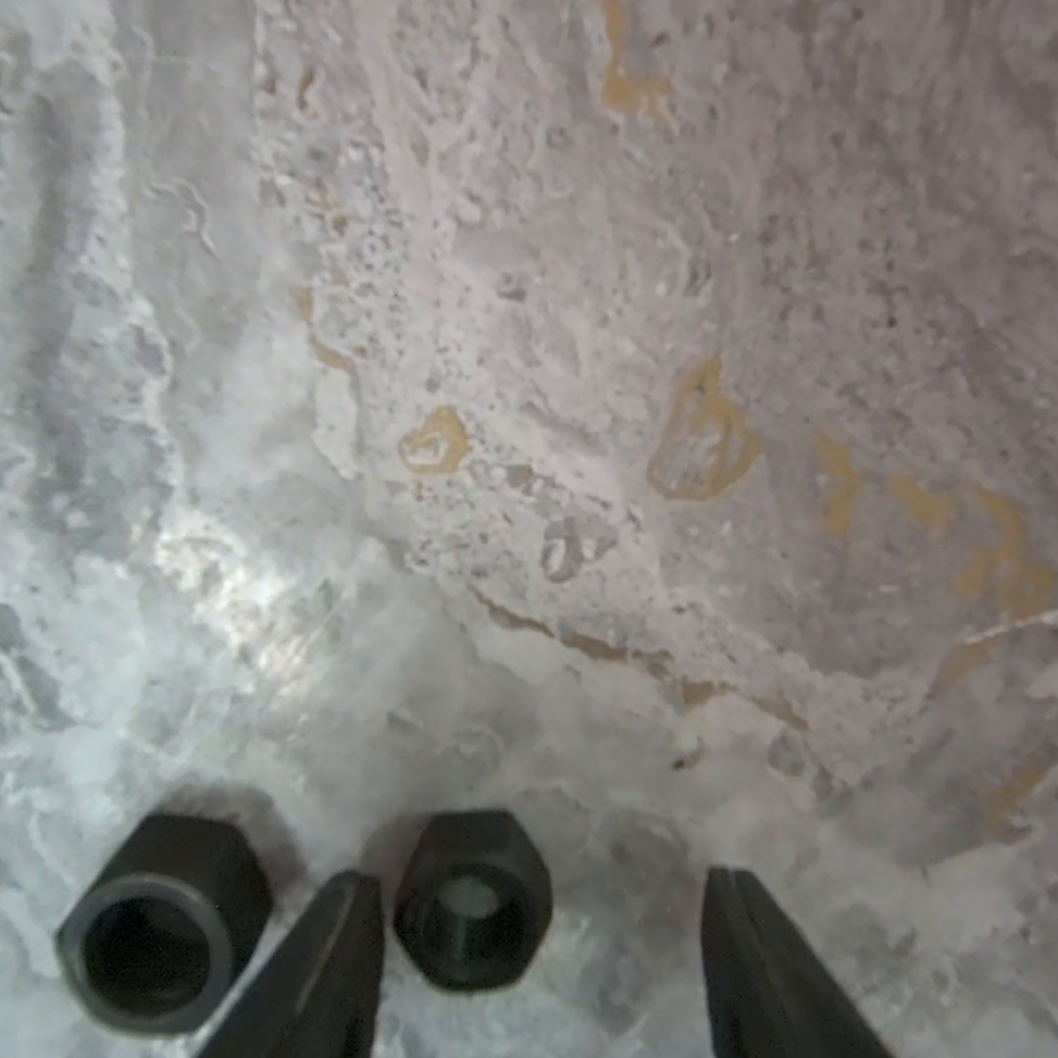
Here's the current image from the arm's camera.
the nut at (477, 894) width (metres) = 0.019
